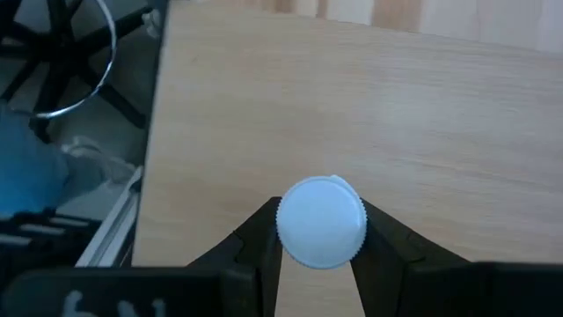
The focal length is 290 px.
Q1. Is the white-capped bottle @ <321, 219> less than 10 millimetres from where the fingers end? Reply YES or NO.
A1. NO.

